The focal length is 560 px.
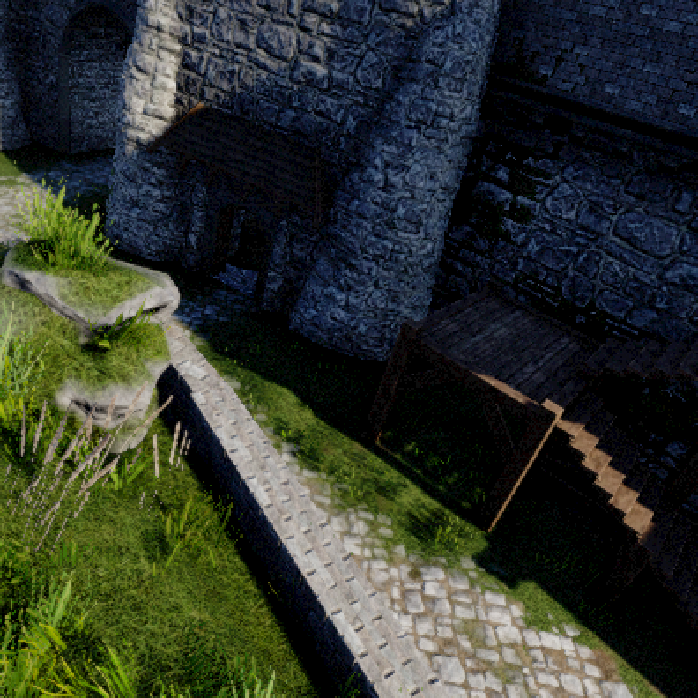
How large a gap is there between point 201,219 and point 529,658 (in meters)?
14.4

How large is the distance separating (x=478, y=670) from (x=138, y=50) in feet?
57.7

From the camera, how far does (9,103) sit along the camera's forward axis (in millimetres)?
22702

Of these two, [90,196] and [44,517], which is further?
[90,196]

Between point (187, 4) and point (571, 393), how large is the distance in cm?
1417

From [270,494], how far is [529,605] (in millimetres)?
7253

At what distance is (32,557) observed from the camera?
4211mm

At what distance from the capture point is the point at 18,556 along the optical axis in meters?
4.08

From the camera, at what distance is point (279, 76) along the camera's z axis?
1469 centimetres

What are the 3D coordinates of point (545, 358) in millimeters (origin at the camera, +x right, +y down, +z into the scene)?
(3994, 174, 12191)

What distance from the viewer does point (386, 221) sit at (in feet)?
46.3

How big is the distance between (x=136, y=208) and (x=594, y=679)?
16.9 metres

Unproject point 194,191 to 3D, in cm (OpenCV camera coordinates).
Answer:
(-499, -508, 1751)

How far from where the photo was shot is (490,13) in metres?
12.6

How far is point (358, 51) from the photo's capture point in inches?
532

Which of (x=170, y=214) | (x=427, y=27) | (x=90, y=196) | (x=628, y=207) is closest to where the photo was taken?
(x=427, y=27)

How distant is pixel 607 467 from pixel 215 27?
1442 centimetres

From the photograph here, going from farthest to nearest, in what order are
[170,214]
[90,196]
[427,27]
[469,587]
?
[90,196] > [170,214] > [427,27] > [469,587]

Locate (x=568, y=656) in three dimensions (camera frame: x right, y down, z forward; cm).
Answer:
(358, 510, 1002)

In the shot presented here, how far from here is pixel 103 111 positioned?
25.2m

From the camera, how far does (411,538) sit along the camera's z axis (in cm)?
1134

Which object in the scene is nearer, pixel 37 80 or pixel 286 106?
pixel 286 106

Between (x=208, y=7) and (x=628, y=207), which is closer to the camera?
(x=628, y=207)
